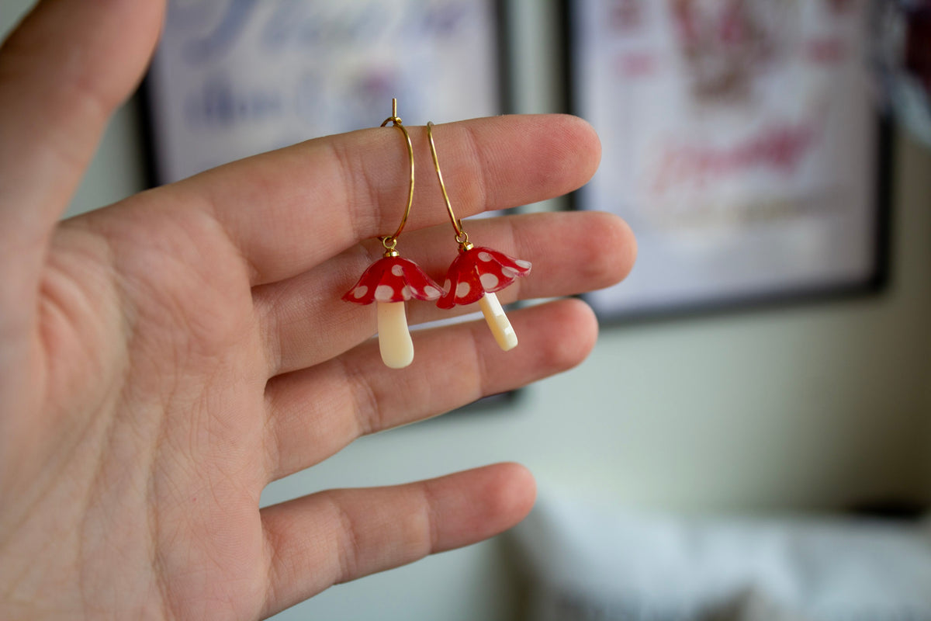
How long is it, the red mushroom cap at 392,283? In cm, please. Reply in plain English. It's about 1.6 cm long.
For the mushroom earring at 395,281, is its width over 3 cm? (Y/N) N
I'd like the real length of the mushroom earring at 395,281, please. In cm, please. Reply in plain English. close to 4.8 cm
